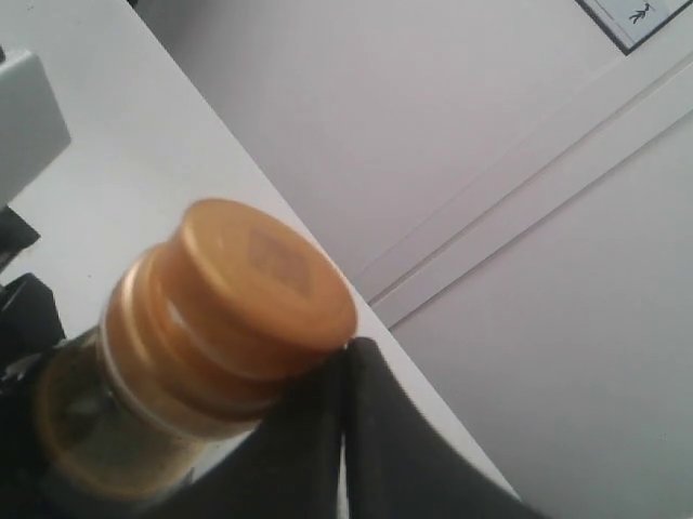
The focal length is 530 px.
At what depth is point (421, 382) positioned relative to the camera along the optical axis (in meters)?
0.574

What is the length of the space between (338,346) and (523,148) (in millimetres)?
881

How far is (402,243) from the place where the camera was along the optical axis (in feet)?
3.434

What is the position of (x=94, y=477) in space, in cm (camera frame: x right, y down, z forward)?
(-5.0, 4.9, 10.9)

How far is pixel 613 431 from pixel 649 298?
250 mm

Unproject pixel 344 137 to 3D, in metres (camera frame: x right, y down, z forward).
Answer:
(0.000, -0.195, 1.047)

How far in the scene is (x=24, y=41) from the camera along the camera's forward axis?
468 mm

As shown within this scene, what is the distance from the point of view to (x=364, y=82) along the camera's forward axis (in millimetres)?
1005

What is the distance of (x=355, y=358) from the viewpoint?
0.104 meters

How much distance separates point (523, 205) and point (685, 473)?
0.524m

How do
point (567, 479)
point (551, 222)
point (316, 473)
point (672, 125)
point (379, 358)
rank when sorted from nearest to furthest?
1. point (316, 473)
2. point (379, 358)
3. point (672, 125)
4. point (551, 222)
5. point (567, 479)

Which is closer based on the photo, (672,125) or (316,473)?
(316,473)

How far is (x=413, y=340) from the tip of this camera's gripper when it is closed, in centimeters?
98.8

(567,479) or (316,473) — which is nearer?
(316,473)

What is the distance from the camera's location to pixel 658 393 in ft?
2.946

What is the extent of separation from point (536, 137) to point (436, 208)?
212 mm

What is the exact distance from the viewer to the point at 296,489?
0.063m

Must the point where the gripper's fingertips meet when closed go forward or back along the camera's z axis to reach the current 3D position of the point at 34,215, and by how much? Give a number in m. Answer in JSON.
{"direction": "forward", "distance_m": 0.244}

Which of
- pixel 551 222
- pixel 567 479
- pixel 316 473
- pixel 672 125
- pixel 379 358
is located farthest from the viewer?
pixel 567 479

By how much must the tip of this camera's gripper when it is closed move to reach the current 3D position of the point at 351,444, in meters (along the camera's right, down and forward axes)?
(0.002, 0.004, -0.028)

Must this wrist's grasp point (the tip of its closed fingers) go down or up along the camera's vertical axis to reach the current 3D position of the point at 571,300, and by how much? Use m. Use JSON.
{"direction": "down", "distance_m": 0.078}

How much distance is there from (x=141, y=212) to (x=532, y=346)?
0.770 m

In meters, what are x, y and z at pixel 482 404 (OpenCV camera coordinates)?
(0.266, 0.326, 1.041)

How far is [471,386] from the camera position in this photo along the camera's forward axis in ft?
3.424

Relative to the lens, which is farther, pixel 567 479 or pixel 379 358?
pixel 567 479

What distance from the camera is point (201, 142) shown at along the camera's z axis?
569 mm

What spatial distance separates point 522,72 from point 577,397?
57.4 centimetres
